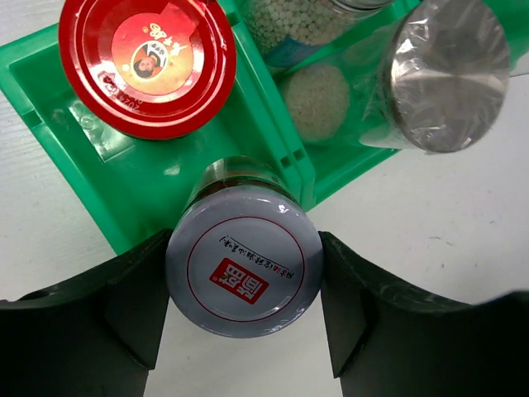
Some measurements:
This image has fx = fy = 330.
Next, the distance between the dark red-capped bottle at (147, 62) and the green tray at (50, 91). Approximately 8.2 cm.
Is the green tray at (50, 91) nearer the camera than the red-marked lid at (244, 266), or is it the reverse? The red-marked lid.
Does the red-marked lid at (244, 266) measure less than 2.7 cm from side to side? Nope.
